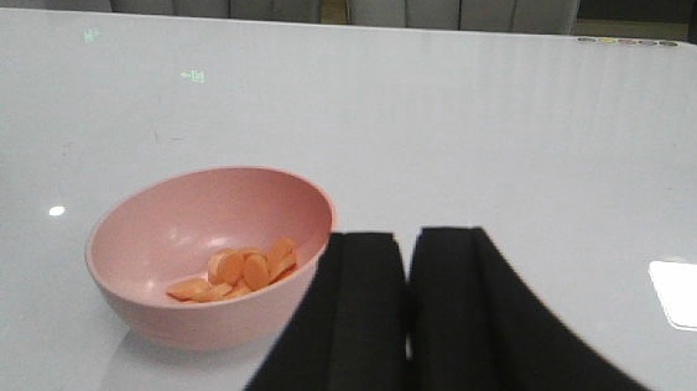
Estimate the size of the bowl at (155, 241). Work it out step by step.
Real size ≈ 13.2 cm
Opposite edges: (103, 296), (334, 216)
Apparent size = √((334 − 103)² + (296 − 216)²) = 244 px
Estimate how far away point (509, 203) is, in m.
0.481
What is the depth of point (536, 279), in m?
0.400
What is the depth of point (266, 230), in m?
0.412
